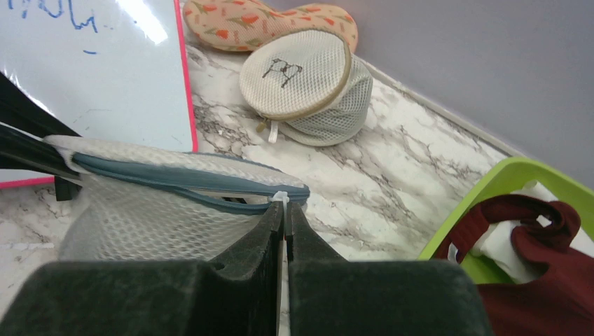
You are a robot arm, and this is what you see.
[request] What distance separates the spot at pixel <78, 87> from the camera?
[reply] 32.6 cm
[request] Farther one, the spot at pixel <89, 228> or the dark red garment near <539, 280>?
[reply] the dark red garment near <539, 280>
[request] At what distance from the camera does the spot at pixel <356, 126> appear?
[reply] 42.2 cm
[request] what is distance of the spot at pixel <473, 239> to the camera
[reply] 35.2 cm
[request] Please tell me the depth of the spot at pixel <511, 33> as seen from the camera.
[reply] 43.5 cm
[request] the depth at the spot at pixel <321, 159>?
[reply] 42.3 cm
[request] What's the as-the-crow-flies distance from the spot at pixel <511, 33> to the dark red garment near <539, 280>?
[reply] 36.6 cm
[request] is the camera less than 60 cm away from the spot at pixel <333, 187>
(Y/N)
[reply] Y
